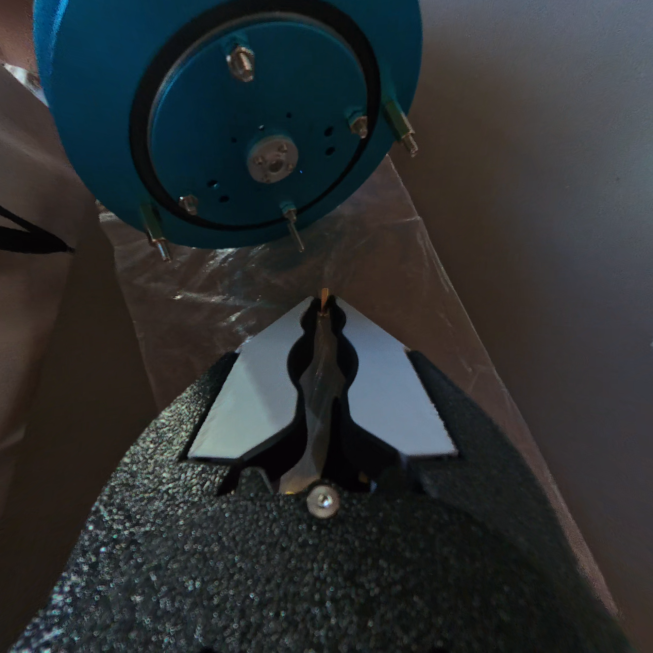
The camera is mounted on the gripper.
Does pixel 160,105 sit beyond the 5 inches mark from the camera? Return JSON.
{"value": false}
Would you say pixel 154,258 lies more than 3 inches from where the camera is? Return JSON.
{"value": true}
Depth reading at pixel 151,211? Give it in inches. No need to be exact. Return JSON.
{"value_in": 4}
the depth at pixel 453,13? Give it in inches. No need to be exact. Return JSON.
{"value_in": 8}
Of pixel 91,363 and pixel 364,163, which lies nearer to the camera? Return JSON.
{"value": "pixel 364,163"}
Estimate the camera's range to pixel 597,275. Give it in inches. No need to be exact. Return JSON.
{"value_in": 6}
